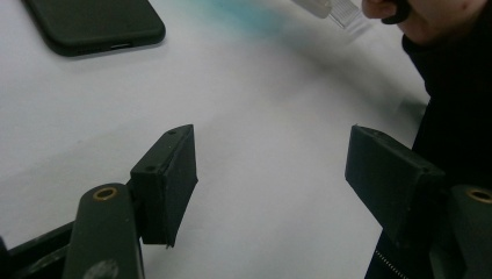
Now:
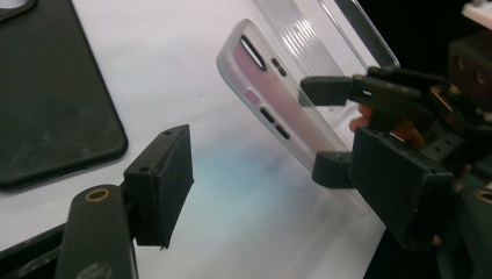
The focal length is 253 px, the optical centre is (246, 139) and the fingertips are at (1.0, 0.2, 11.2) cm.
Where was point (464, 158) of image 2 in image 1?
out of view
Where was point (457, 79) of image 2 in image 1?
out of view
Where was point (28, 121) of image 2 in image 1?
out of view
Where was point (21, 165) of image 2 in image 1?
[78, 30]
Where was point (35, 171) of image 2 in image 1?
[91, 38]
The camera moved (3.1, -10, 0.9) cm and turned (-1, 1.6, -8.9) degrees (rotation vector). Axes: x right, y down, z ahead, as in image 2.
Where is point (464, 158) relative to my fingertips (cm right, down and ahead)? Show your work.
In image 1: out of view, so can't triangulate
Depth by eye ~ 15.4 cm
Right of the camera ~ 13.5 cm
Down from the camera ~ 1.2 cm
Offset = (right, down, depth) - fingertips = (13.5, 1.2, 15.4) - (1.0, 0.2, 11.2) = (12.5, 1.0, 4.2) cm
Between the fingers? no
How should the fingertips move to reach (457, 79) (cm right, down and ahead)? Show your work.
In image 1: out of view, so can't triangulate
Depth by eye ~ 16.8 cm
Right of the camera ~ 14.2 cm
Down from the camera ~ -4.0 cm
Offset = (right, down, depth) - fingertips = (14.2, -4.0, 16.8) - (1.0, 0.2, 11.2) = (13.2, -4.2, 5.6) cm
Between the fingers? no
